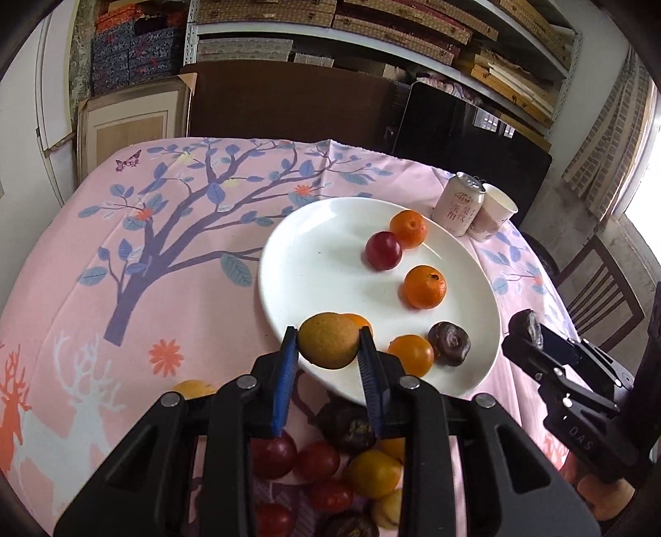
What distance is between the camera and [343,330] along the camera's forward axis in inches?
4.29

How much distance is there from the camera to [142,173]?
0.32 m

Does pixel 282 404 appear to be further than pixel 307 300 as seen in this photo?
No

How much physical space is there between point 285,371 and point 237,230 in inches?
9.00

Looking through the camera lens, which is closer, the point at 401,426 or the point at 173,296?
the point at 401,426

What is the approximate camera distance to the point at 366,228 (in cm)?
31.1

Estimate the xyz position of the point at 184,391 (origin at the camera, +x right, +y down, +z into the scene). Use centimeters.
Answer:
(-9.2, 7.8, 13.4)

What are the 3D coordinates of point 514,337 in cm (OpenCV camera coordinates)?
(12.7, 4.4, 13.3)

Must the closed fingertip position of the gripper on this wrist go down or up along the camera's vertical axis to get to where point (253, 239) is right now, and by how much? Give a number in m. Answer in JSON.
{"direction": "up", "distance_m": 0.072}

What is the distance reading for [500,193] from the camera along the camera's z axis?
0.35 metres

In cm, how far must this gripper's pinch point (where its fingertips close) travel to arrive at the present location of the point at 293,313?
8.4

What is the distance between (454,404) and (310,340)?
0.214ft

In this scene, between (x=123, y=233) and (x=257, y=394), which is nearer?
(x=257, y=394)

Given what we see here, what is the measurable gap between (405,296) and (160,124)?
1083 mm

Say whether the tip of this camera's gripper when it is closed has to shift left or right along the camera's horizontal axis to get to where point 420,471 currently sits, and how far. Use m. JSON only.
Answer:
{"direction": "right", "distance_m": 0.021}

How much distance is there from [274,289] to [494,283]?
305 millimetres

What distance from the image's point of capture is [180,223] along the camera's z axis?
26.4 cm

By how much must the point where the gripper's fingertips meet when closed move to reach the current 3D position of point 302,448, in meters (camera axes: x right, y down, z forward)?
(-0.017, 0.092, 0.020)

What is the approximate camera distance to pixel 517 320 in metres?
0.14

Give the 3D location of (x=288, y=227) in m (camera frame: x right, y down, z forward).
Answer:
(-0.039, -0.045, 0.253)

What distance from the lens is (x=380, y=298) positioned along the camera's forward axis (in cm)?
25.1

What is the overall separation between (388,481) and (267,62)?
44.82 inches

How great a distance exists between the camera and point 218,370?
175mm

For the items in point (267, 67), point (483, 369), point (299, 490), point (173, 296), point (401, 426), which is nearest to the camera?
point (401, 426)

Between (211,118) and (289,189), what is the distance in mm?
805

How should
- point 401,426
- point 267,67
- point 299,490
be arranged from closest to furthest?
point 401,426, point 299,490, point 267,67

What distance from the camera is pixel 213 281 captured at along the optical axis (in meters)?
0.23
